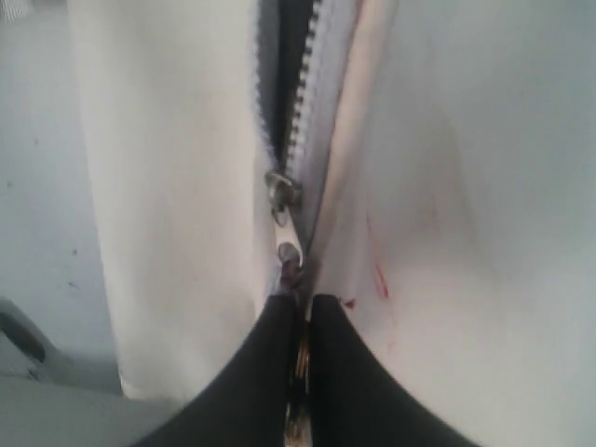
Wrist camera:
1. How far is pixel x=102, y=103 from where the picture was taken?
Estimated at 17.6 cm.
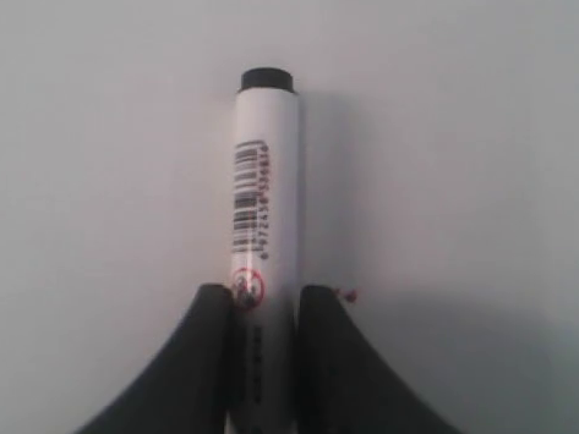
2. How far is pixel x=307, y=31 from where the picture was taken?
Estimated at 15.2 cm.
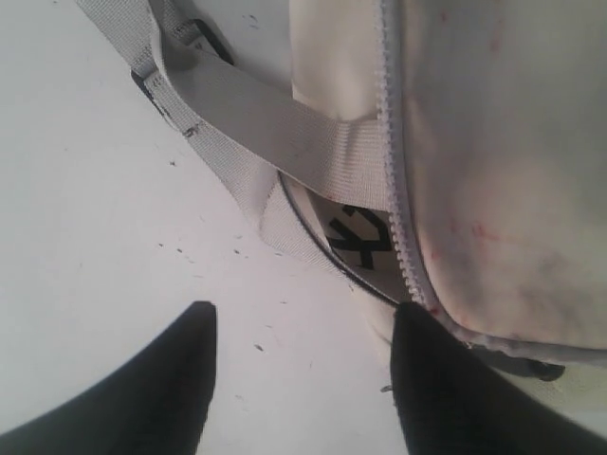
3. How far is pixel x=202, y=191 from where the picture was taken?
Estimated at 25.9 cm.
